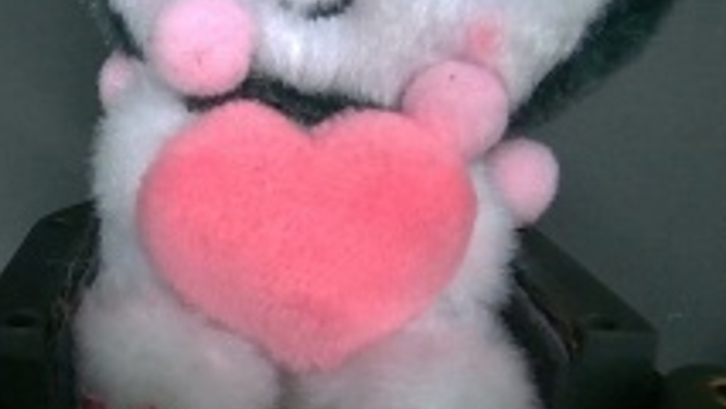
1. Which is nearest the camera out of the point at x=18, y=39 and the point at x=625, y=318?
Of the two, the point at x=18, y=39 and the point at x=625, y=318, the one nearest the camera is the point at x=625, y=318.
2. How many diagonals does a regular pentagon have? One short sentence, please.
A regular pentagon has five diagonals.
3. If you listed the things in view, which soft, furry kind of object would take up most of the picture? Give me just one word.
Plushie
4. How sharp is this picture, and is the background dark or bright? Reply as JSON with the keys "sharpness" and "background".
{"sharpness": "soft", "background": "dark"}
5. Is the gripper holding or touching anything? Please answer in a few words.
Unclear; no grip is visible
